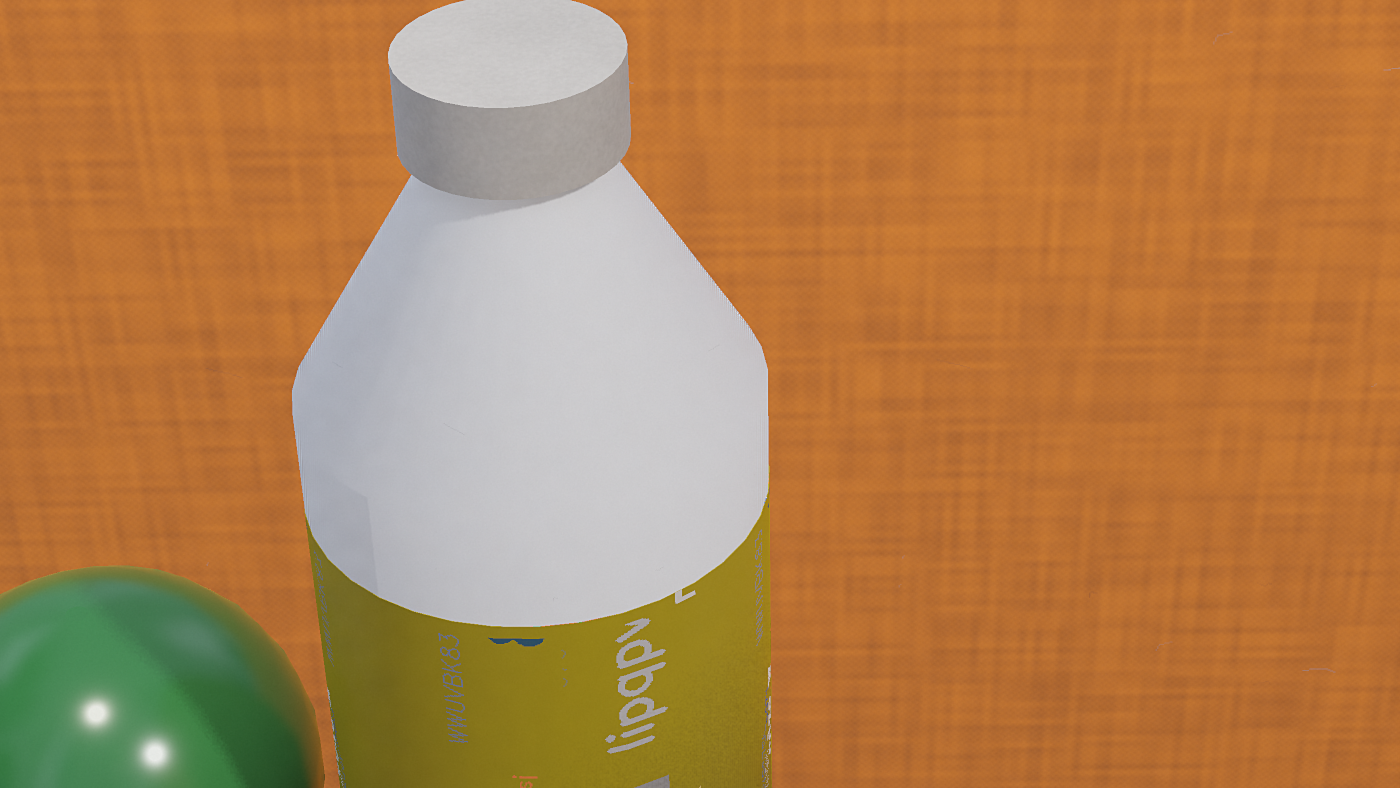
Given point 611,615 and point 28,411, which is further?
point 28,411

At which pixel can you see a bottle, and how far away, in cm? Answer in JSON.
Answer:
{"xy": [535, 444], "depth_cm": 35.2}

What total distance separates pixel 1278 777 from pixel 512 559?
21.17 inches

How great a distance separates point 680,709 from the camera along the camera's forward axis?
14.93 inches

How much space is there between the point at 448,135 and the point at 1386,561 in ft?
1.692

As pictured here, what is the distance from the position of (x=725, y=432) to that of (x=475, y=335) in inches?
1.43

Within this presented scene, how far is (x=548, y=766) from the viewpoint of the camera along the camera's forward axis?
37.6 centimetres

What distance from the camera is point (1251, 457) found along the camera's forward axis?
30.61 inches

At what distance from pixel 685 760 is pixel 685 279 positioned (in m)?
0.068

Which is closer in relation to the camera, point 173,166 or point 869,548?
point 173,166

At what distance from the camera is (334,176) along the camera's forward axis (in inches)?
28.67

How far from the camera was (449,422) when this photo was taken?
0.353 meters

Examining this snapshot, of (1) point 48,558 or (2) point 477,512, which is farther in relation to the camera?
(1) point 48,558

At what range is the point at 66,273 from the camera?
746mm

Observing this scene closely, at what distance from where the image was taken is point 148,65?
71.0cm

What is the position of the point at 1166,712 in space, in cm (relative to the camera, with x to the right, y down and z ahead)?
(13.9, 9.5, 83.2)

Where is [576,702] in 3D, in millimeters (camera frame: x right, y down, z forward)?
(-16, 41, 370)

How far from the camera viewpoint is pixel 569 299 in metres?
0.352
